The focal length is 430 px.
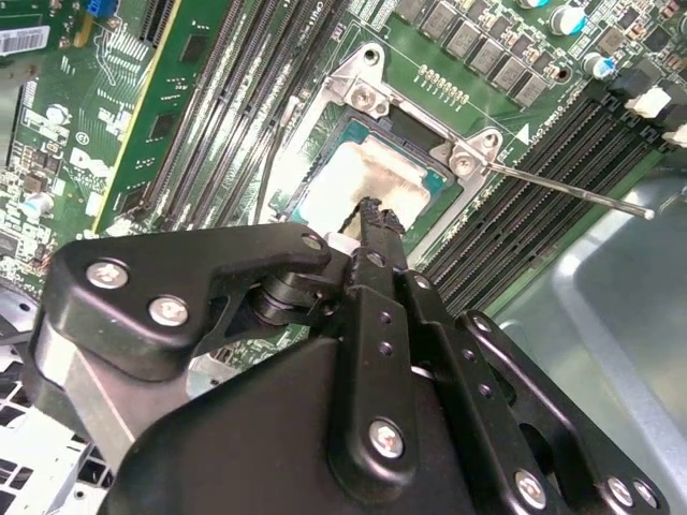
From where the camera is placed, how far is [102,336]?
64 millimetres

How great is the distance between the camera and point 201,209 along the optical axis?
0.18m

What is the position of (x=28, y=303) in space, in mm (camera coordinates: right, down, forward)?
(-177, 27, 238)

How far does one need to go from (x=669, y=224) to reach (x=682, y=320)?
4.0cm

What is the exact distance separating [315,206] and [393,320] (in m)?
0.09

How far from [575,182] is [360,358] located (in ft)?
0.46

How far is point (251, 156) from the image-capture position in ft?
0.56

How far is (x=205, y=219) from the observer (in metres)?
0.19

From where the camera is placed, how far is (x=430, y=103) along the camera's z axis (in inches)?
6.24

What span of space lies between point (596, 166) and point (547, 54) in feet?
0.16

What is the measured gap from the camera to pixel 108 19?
0.15m

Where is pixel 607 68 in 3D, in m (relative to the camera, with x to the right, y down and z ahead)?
(0.090, -0.063, 0.142)

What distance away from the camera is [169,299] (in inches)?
2.80

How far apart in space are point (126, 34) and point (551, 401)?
0.18 meters

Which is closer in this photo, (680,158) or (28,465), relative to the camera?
(680,158)

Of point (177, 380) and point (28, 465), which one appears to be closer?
point (177, 380)

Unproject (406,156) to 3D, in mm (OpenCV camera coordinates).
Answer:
(25, -39, 166)

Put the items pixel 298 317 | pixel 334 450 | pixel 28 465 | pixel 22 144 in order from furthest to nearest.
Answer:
1. pixel 28 465
2. pixel 22 144
3. pixel 298 317
4. pixel 334 450

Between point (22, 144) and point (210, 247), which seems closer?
point (210, 247)

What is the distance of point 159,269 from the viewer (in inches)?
2.99

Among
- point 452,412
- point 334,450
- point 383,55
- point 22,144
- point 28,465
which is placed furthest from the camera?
point 28,465

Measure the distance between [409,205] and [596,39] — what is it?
8.6 centimetres

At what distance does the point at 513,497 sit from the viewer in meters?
0.06
